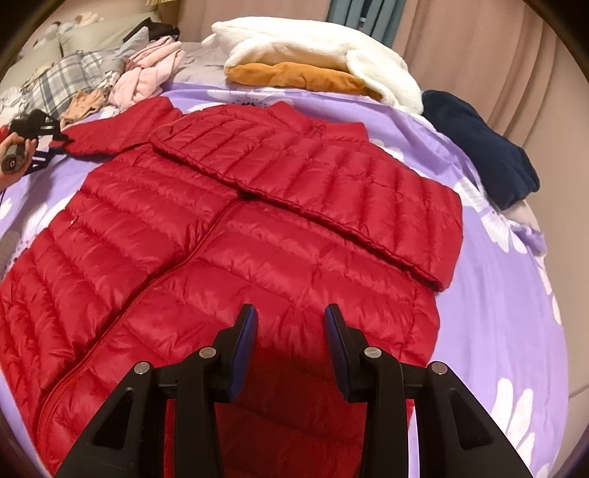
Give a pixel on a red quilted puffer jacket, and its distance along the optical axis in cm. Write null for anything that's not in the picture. (228, 239), 15.6 cm
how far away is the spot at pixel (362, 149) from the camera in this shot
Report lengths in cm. 30.2 cm.
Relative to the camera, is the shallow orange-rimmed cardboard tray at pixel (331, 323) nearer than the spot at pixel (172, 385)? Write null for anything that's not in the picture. null
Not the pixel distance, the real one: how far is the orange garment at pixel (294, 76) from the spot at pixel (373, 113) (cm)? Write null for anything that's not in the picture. 18.0 cm.
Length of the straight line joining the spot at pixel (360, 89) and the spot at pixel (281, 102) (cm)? 16.8 cm.
